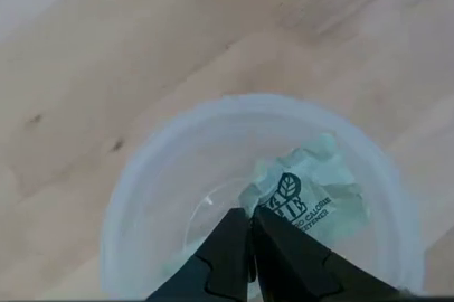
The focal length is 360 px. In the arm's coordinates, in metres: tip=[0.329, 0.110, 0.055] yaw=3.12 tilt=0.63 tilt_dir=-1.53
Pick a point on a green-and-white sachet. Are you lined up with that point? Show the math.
Green-and-white sachet: pixel (308, 199)
Where the gripper would land, going straight down: (243, 234)
Offset right in the picture ≈ 0.019 m
Offset up in the picture ≈ 0.005 m
Picture right, in the arm's axes = (cos(yaw), sin(yaw)) = (cos(3.12), sin(3.12)) = (-1.000, 0.022)
Picture up, in the arm's axes = (-sin(yaw), cos(yaw)) = (-0.022, -1.000)
Move = offset right × picture right + offset up × picture up = 0.019 × (-1.000, 0.022) + 0.005 × (-0.022, -1.000) = (-0.019, -0.005) m
Target = tip + move = (0.329, 0.110) + (-0.019, -0.005) = (0.310, 0.105) m
Distance to move = √((-0.019)² + (-0.005)²) = 0.01965 m
Lined up (within 0.02 m)? 0.01965 < 0.02, so yes
